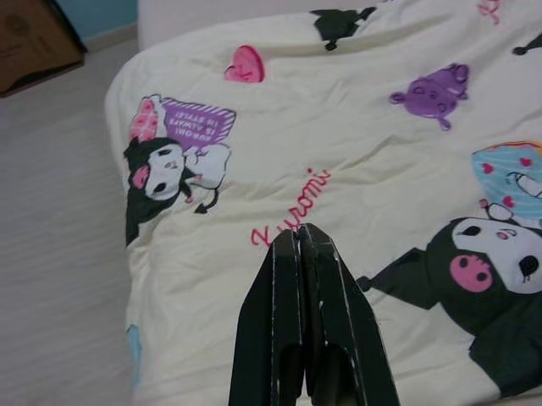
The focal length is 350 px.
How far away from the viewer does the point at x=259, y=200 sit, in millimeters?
About 456 millimeters.
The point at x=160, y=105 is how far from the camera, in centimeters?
About 56.6 centimeters.
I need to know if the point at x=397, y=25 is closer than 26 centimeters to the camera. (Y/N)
N.
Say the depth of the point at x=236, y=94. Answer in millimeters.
About 547 millimeters.
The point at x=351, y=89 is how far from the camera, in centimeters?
About 52.6 centimeters.
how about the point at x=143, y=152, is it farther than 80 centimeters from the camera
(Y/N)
N.
